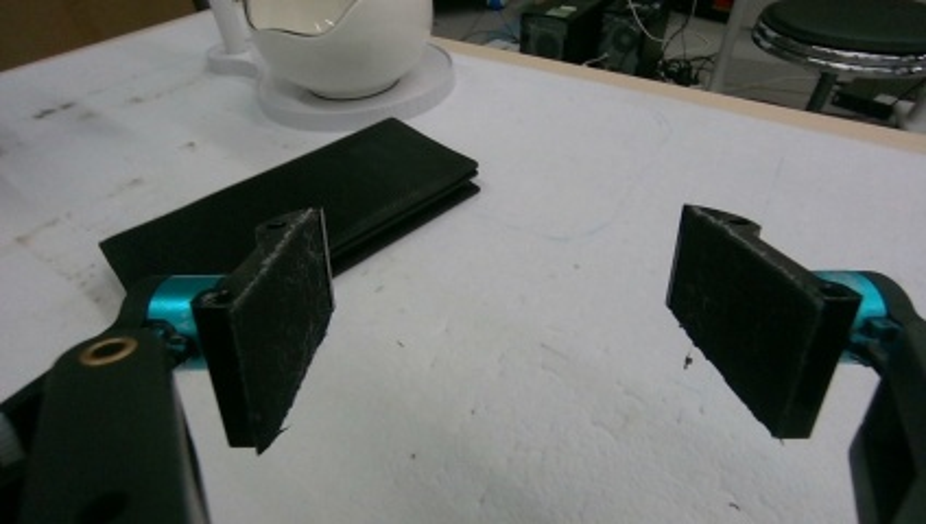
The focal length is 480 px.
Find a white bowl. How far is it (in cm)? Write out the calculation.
Position in the image: (339, 46)
Endpoints: (258, 49), (422, 49)
Size in the image = 422 − 258 = 164 px
Physical size ≈ 11.6 cm
Depth = focal length × physical size / size in the image = 480 × 11.6 / 164 = 34.0 cm
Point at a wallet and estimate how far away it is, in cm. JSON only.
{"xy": [383, 180], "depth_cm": 26.9}
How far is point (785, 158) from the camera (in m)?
0.299
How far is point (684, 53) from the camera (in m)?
2.055
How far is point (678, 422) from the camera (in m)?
0.176
